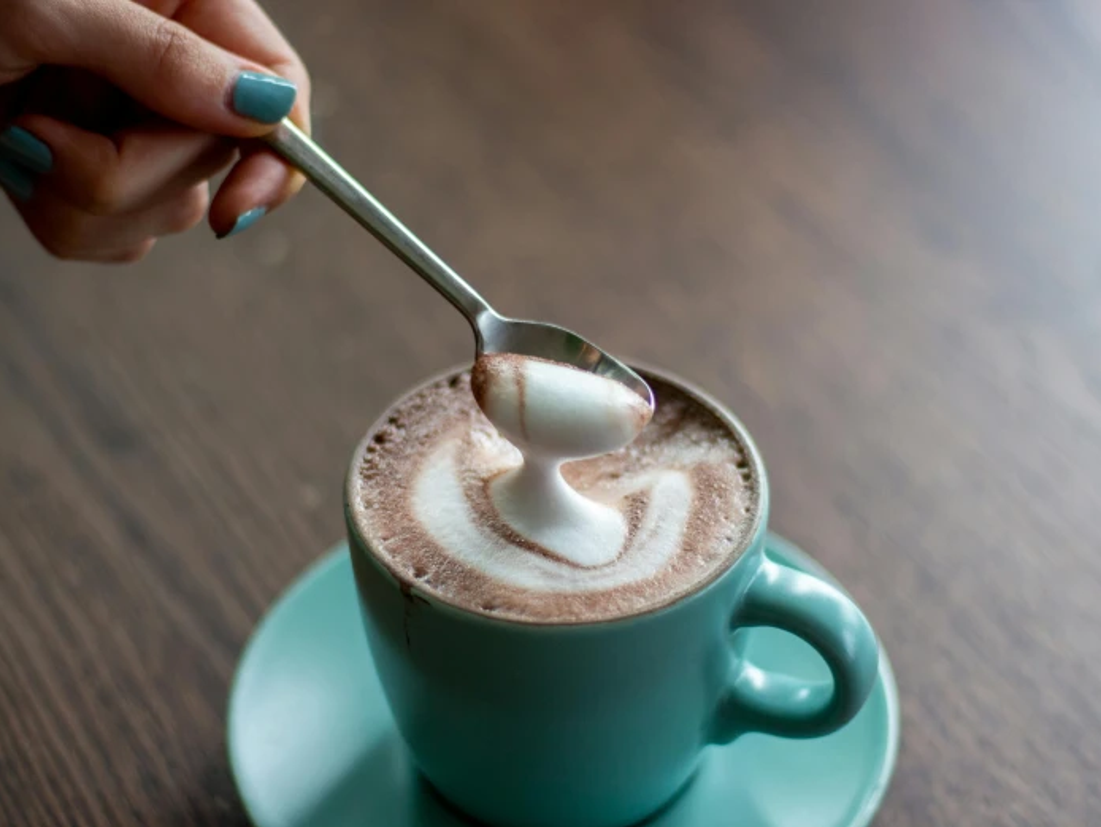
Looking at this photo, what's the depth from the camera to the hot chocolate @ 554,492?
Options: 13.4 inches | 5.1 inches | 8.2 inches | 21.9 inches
13.4 inches

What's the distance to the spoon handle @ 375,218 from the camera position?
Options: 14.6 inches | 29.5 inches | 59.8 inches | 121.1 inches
14.6 inches

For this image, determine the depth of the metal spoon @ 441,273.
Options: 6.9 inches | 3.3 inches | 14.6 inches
14.6 inches

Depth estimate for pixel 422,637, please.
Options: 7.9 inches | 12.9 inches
12.9 inches

